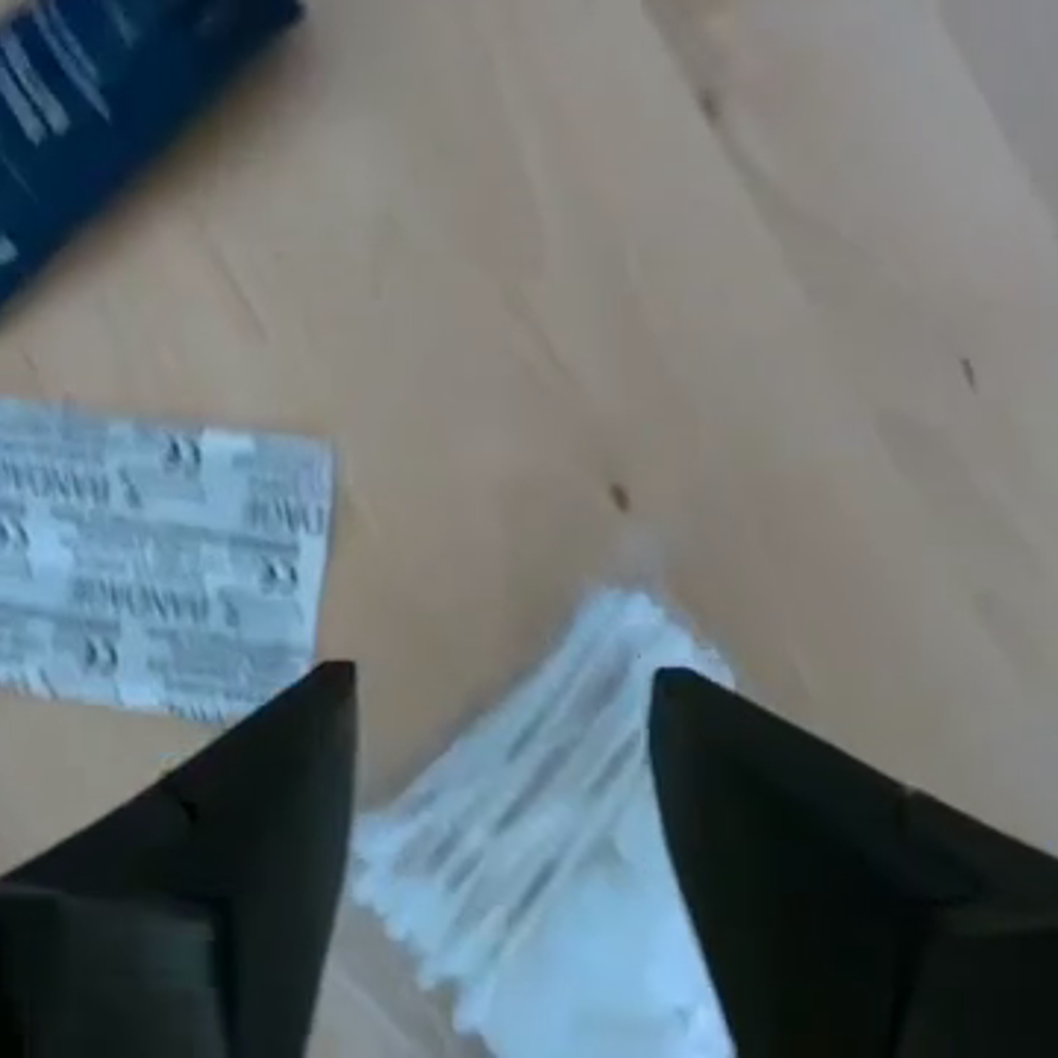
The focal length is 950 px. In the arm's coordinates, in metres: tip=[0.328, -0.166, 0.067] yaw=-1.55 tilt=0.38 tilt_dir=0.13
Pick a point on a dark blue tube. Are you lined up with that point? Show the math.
Dark blue tube: at (39, 124)
Spot straight below the gripper: (485, 650)
Error right in the image ≈ -0.078 m
Error up in the image ≈ 0.093 m
Image right, in the arm's axes = (cos(yaw), sin(yaw)) = (cos(-1.55), sin(-1.55)) = (0.021, -1.000)
Image up, in the arm's axes = (-sin(yaw), cos(yaw)) = (1.000, 0.021)
Move = error right * image right + error up * image up = -0.078 * (0.021, -1.000) + 0.093 * (1.000, 0.021) = (0.091, 0.080) m
New position = tip + move = (0.328, -0.166) + (0.091, 0.080) = (0.419, -0.086) m
Length of the move = sqrt(0.091^2 + 0.080^2) = 0.121 m
Lined up (within 0.02 m)? 0.121 >= 0.02, so no
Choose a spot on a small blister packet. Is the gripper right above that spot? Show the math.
Small blister packet: at (101, 559)
Spot straight below the gripper: (485, 650)
Error right in the image ≈ -0.075 m
Error up in the image ≈ 0.018 m
Image right, in the arm's axes = (cos(yaw), sin(yaw)) = (cos(-1.55), sin(-1.55)) = (0.021, -1.000)
Image up, in the arm's axes = (-sin(yaw), cos(yaw)) = (1.000, 0.021)
Move = error right * image right + error up * image up = -0.075 * (0.021, -1.000) + 0.018 * (1.000, 0.021) = (0.016, 0.075) m
New position = tip + move = (0.328, -0.166) + (0.016, 0.075) = (0.344, -0.091) m
Length of the move = sqrt(0.016^2 + 0.075^2) = 0.077 m
Lined up (within 0.02 m)? 0.077 >= 0.02, so no
